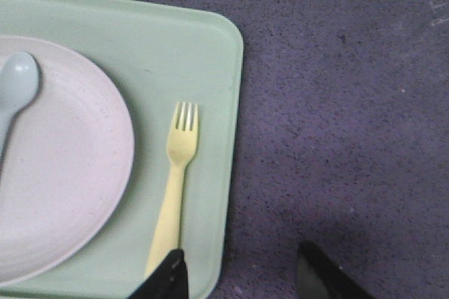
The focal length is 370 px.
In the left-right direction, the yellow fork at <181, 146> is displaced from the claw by 5.3 centimeters to the left.
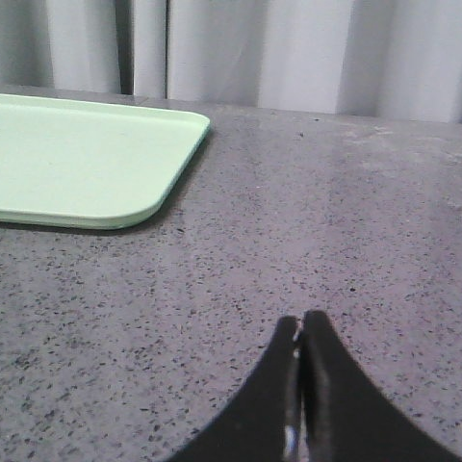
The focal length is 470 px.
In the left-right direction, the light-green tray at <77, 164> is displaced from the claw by 19.1 centimeters to the left.
